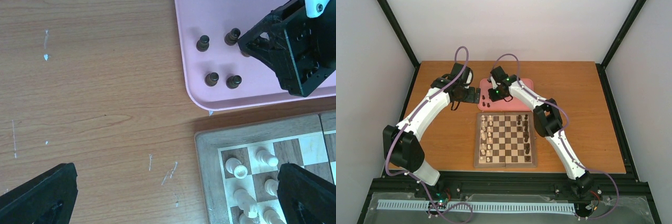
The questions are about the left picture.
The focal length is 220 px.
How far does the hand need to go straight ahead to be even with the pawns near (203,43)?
About 7.2 inches along the axis.

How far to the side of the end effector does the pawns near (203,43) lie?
1.2 inches to the right, approximately.

